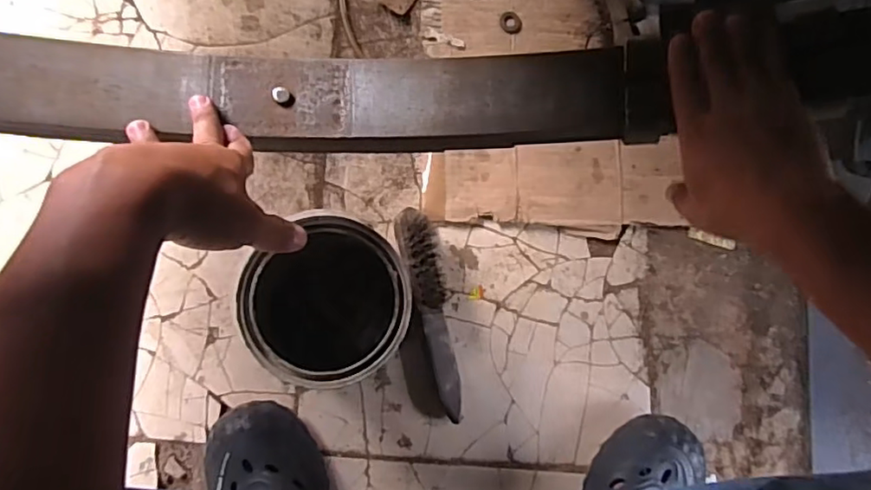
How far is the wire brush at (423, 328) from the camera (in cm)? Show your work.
Edge pixels: (412, 206), (445, 416)
Actual size across the line of sight ≈ 23.7 cm
Size in pixels = √((445 − 412)² + (416 − 206)²) = 213 px
Focal length ≈ 590 px
Distance from the camera = focal length × actual size ÷ size in pixels = 590 × 23.7 ÷ 213 = 65.6 cm
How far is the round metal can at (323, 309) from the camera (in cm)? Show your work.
Edge pixels: (323, 209), (323, 389)
Actual size across the line of sight ≈ 18.2 cm
Size in pixels = 389 − 209 = 180 px
Distance from the camera = focal length × actual size ÷ size in pixels = 590 × 18.2 ÷ 180 = 59.7 cm
